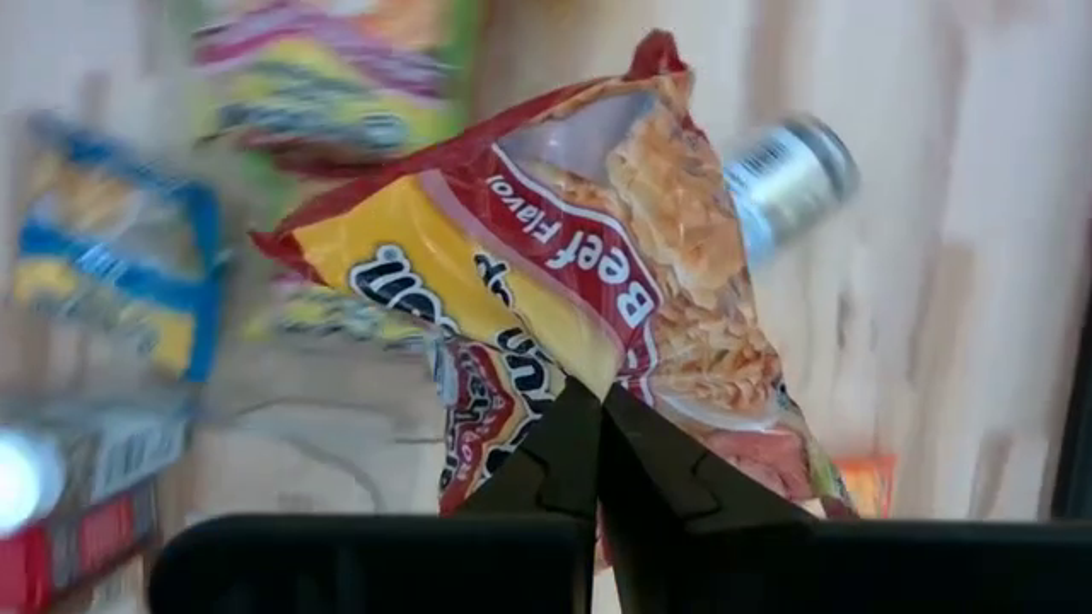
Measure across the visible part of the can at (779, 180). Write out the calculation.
Actual size ≈ 5.4 cm
Opposite edges: (752, 143), (813, 226)
Size in pixels = √((813 - 752)² + (226 - 143)²) = 103 px
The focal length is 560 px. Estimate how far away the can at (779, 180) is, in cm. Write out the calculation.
Distance from the camera = focal length · actual size / size in pixels = 560 · 5.4 / 103 = 29.4 cm
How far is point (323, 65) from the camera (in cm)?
24.5
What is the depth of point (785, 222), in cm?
28.2
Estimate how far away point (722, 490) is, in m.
0.064
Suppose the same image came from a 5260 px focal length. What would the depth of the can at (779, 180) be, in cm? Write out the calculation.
Distance from the camera = focal length · actual size / size in pixels = 5260 · 5.4 / 103 = 275.8 cm
